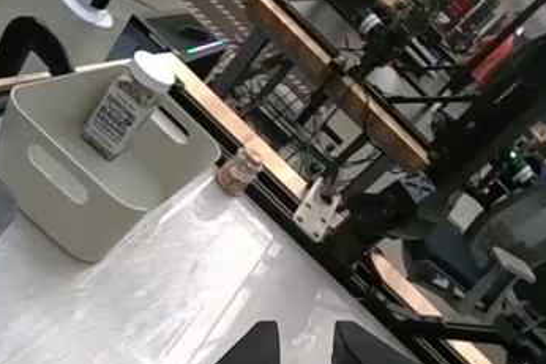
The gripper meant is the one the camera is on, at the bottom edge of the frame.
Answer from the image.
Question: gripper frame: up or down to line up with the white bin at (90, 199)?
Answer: For pointing at the white bin at (90, 199), the required vertical shift in the gripper's frame is down.

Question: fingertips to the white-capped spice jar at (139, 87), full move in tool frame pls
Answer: The move is 132 millimeters left, 42 millimeters up and 423 millimeters forward.

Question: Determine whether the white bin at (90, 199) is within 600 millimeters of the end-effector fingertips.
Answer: Yes.

